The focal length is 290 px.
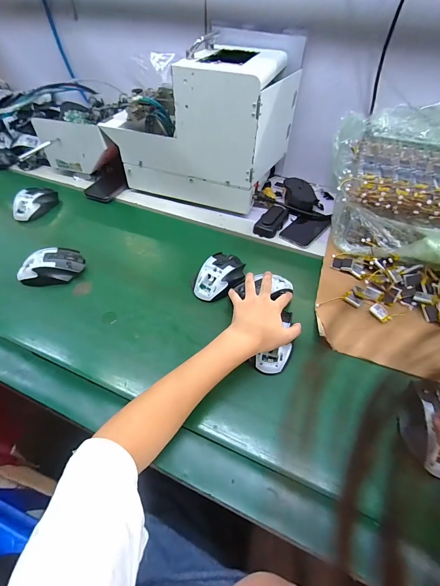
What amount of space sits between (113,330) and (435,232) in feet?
1.85

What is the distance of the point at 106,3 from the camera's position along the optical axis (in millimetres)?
719

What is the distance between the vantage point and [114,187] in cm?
74.9

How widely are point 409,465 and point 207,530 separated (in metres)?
0.33

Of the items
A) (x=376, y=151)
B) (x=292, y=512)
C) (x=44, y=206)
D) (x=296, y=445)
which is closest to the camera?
(x=292, y=512)

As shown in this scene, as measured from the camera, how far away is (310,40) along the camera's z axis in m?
0.61

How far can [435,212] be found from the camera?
470mm

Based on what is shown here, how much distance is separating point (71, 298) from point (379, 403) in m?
0.53

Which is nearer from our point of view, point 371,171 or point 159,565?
point 159,565

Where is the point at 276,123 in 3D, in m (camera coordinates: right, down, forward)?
(0.121, -0.361, 0.611)

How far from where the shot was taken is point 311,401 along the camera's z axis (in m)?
0.41

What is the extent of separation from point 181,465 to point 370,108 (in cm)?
75.7

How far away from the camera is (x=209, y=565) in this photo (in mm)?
441

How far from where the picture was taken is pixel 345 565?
0.929 feet

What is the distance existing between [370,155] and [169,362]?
0.54 metres

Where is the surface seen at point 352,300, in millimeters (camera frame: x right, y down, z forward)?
(236, 13, 509)

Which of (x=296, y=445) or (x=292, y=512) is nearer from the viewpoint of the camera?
(x=292, y=512)

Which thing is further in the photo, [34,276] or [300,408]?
[34,276]

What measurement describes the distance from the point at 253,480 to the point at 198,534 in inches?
9.12

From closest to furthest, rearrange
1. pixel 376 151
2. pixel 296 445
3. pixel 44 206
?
1. pixel 296 445
2. pixel 376 151
3. pixel 44 206

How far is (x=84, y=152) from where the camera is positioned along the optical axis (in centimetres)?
72.4

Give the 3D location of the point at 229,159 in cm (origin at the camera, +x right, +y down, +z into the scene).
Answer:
(2.0, -27.7, 59.6)

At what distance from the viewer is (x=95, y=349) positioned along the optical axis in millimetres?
443
